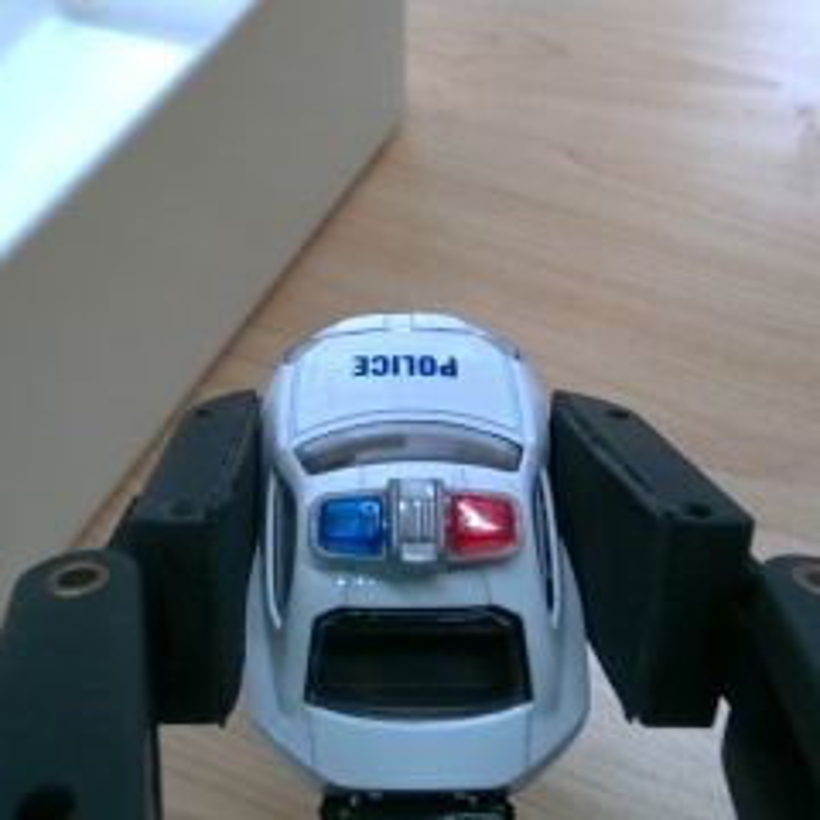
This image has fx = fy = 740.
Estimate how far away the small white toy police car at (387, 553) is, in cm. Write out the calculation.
Real size ≈ 3.7 cm
Edges: (257, 553), (565, 553)
Apparent size = 565 − 257 = 308 px
Depth = focal length × real size ÷ apparent size = 740 × 3.7 ÷ 308 = 8.9 cm
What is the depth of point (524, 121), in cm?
25.4
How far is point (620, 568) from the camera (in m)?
0.079
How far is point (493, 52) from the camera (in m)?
0.274
